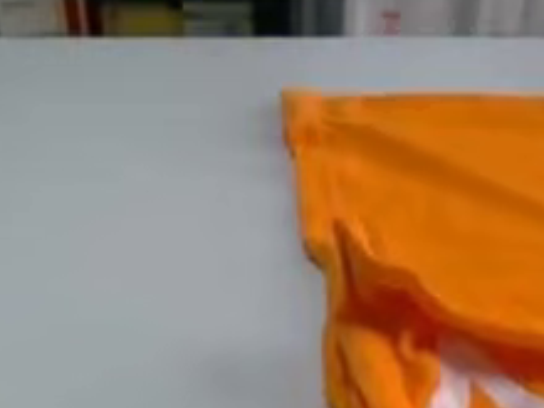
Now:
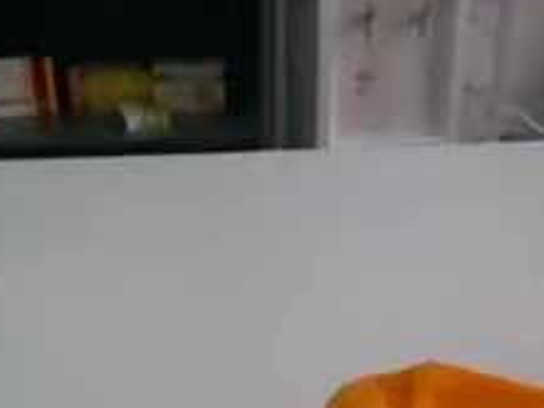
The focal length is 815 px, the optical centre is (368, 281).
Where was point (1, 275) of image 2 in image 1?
[0, 121]
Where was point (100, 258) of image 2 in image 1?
[95, 111]
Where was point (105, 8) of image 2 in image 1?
out of view
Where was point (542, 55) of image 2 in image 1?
out of view
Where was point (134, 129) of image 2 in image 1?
hidden
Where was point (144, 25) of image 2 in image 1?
out of view
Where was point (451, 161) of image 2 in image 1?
[450, 49]
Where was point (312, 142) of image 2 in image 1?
hidden
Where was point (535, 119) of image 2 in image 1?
out of view
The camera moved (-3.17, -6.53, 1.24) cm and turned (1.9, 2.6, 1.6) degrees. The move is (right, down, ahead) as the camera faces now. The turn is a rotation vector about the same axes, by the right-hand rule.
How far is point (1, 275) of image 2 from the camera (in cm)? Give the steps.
Same point in image 1: (0, 121)
Lens distortion: small
Without the rotation = (0, 121) rotated by (-1.9, -2.6, -1.6) degrees = (-47, 157)
Shift in y = 157 − 275 = -118 px
Pixels from centre = 157 − 281 = -124 px
Depth = (focal length × move down − pixels from centre × move ahead) / shift = (815 × (-6.53) − (-124) × 1.24) / (-118) = (-5321.95 − (-153.76)) / (-118) = -5168.19 / (-118) = 43.8 cm
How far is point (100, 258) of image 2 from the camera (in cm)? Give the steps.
Same point in image 1: (95, 111)
Lens distortion: small
Without the rotation = (95, 111) rotated by (-1.9, -2.6, -1.6) degrees = (51, 145)
Shift in y = 145 − 258 = -113 px
Pixels from centre = 145 − 281 = -136 px
Depth = (focal length × move down − pixels from centre × move ahead) / shift = (815 × (-6.53) − (-136) × 1.24) / (-113) = (-5321.95 − (-168.64)) / (-113) = -5153.31 / (-113) = 45.6 cm
